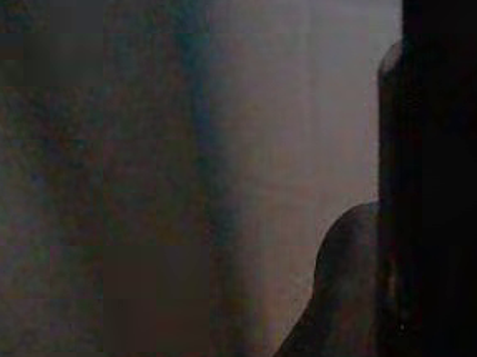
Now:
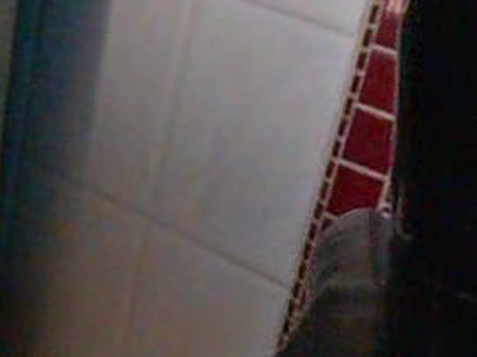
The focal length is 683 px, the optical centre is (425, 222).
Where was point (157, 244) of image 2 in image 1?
[335, 10]
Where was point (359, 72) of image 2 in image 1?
out of view
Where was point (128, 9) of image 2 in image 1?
out of view
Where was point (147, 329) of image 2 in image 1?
[342, 101]
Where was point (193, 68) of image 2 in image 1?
out of view
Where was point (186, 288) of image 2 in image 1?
[378, 46]
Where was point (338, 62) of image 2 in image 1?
out of view
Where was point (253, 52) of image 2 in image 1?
out of view
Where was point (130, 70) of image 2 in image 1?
out of view
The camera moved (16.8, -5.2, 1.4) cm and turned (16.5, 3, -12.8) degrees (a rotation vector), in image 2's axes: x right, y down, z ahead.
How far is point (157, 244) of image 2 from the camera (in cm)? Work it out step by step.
Same point in image 1: (335, 10)
Lens distortion: small
Without the rotation = (335, 10) rotated by (-16.5, -3, 12.8) degrees = (330, 193)
Parallax in x = 330 − 157 = 173 px
Pixels from centre = 330 − 425 = -95 px
Depth = (focal length × move right − pixels from centre × move ahead) ÷ parallax = (683 × 16.8 − (-95) × 1.4) ÷ 173 = (11474.4 − (-133)) ÷ 173 = 11607.4 ÷ 173 = 67.1 cm
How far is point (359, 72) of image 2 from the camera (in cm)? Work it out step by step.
Same point in image 1: out of view, so can't triangulate
Depth by eye ≈ 53.5 cm
